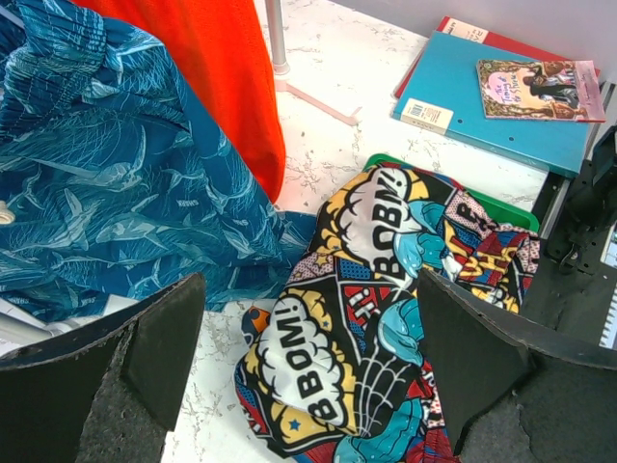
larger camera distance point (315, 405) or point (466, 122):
point (466, 122)
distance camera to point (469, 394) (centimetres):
9.9
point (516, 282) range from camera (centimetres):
45.5
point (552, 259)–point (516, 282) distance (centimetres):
13.2
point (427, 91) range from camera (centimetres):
66.8
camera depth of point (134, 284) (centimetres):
49.2
